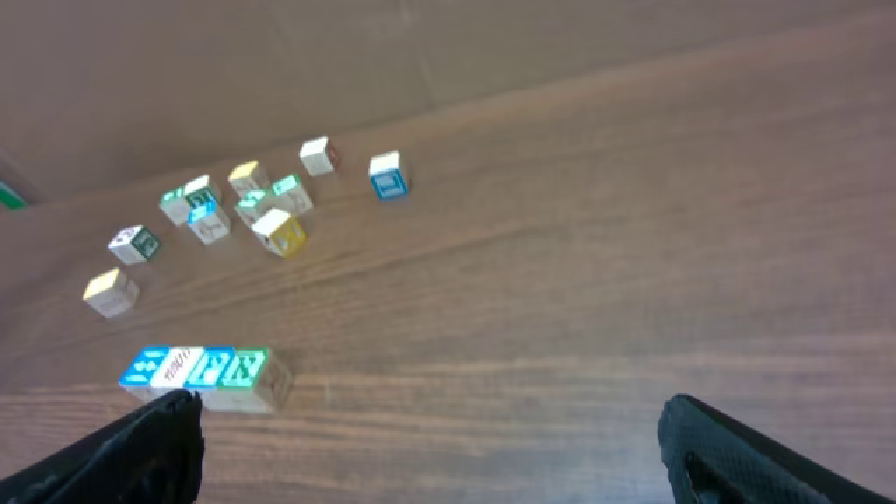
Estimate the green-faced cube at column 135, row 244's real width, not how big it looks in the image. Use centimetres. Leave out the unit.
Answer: 4.3
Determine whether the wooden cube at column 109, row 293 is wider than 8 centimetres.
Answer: No.
